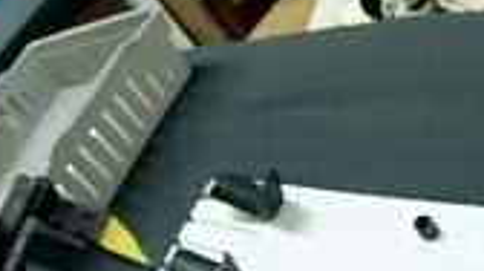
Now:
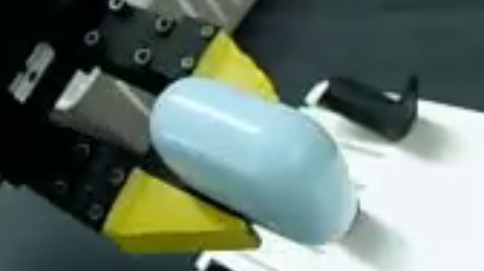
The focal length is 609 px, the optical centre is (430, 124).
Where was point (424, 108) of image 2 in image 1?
[289, 191]
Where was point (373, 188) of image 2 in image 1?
[250, 259]
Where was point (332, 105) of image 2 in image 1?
[220, 196]
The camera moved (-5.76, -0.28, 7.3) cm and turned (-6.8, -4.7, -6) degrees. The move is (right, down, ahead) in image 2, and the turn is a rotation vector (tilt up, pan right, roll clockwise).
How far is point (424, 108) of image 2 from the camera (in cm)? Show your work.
Match in image 1: (289, 191)
Lens distortion: small
Corrected for the turn = (289, 191) rotated by (6.8, 4.7, 6) degrees = (339, 106)
Shift in x = 339 − 424 = -85 px
Pixels from centre = 339 − 430 = -91 px
Depth = (focal length × move right − pixels from centre × move ahead) / shift = (609 × (-5.76) − (-91) × 7.3) / (-85) = (-3507.84 − (-664.3)) / (-85) = -2843.54 / (-85) = 33.5 cm
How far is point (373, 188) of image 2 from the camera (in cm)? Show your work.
Match in image 1: (250, 259)
Lens distortion: too large to triangulate
Estimated depth ≈ 30.7 cm
